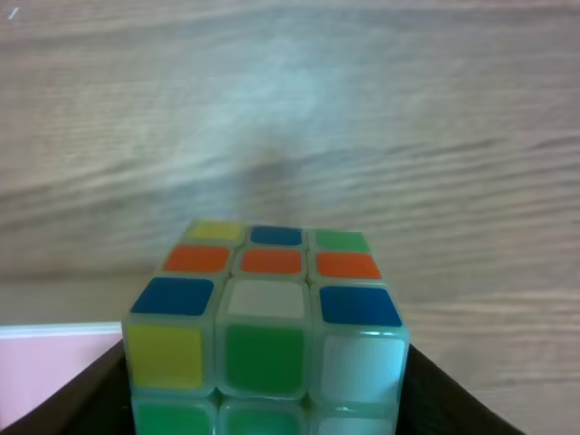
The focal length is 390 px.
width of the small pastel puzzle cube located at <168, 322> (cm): 1.7
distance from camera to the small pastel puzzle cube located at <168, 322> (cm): 7.2
